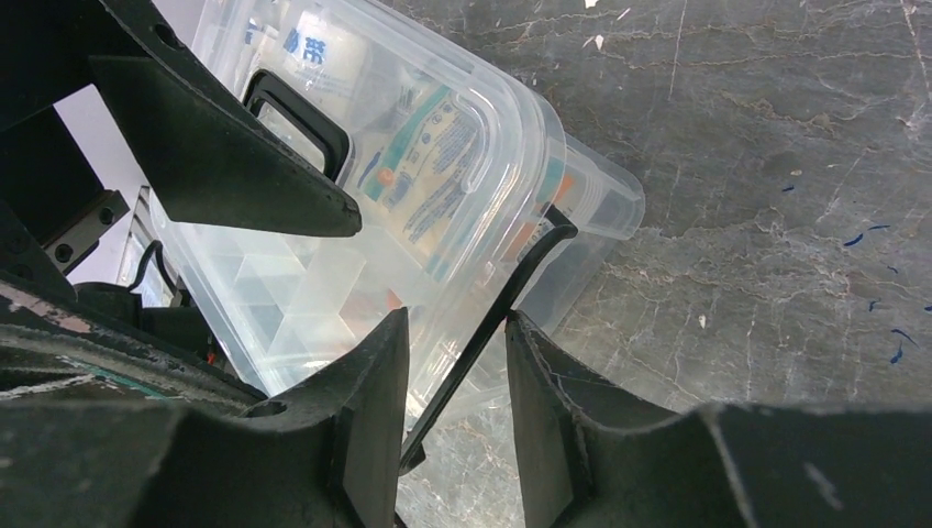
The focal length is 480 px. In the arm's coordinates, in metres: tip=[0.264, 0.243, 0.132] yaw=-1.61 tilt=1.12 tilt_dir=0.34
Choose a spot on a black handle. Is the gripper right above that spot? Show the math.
Black handle: at (269, 92)
Going straight down, the gripper lands at: (458, 319)
Gap right in the image: about -0.098 m
Gap up in the image: about 0.098 m
Image right, in the arm's axes = (cos(yaw), sin(yaw)) = (cos(-1.61), sin(-1.61)) = (-0.039, -0.999)
Image up, in the arm's axes = (-sin(yaw), cos(yaw)) = (0.999, -0.039)
Move = gap right * image right + gap up * image up = -0.098 * (-0.039, -0.999) + 0.098 * (0.999, -0.039) = (0.102, 0.094) m
Goal = tip + move = (0.264, 0.243) + (0.102, 0.094) = (0.366, 0.337) m
Distance to move = sqrt(0.102^2 + 0.094^2) = 0.139 m
Lined up (within 0.02 m)? 0.139 >= 0.02, so no
